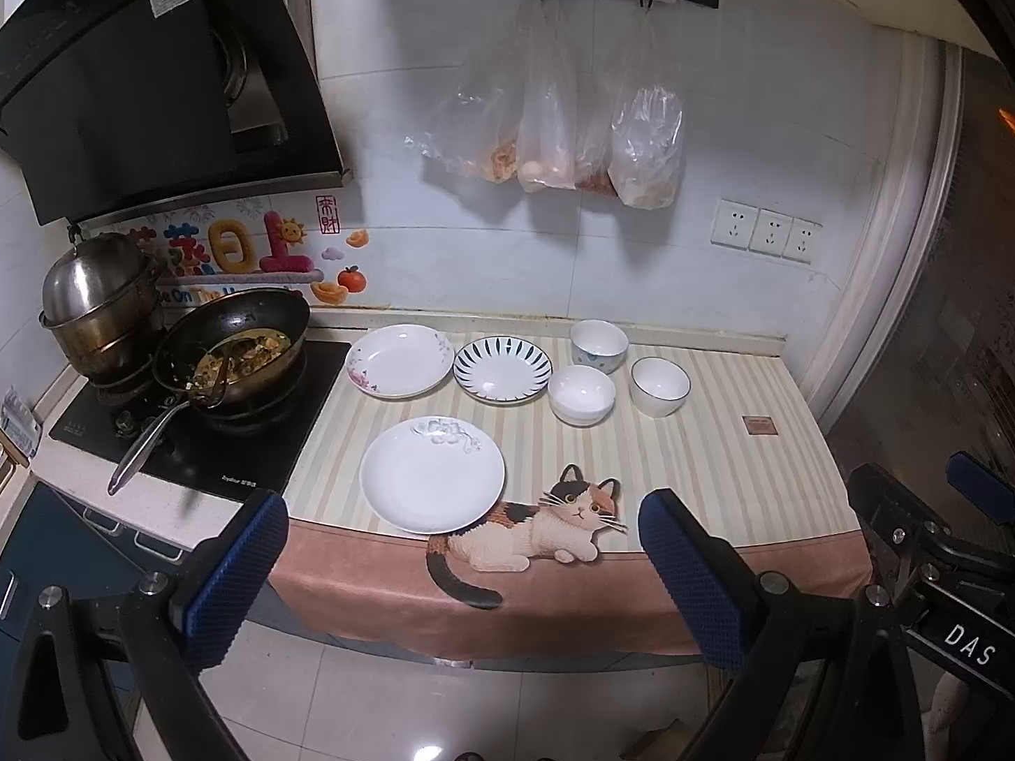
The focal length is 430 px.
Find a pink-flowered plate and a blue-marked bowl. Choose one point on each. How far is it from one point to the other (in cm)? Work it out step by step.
Pink-flowered plate: at (399, 361), depth ≈ 87.4 cm
Blue-marked bowl: at (599, 345), depth ≈ 85.7 cm
Offset across the image ≈ 41.3 cm
Depth offset = 87.4 - 85.7 = 1.7 cm
Straight-line distance = √(offset across the image² + depth offset²) = √(41.3² + 1.7²) = 41.3 cm
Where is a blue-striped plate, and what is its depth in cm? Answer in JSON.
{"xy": [502, 369], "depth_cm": 85.1}
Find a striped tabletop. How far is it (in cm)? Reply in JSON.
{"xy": [703, 452], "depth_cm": 67.5}
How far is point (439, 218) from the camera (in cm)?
78.5
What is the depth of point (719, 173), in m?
0.631
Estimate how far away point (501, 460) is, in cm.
65.2
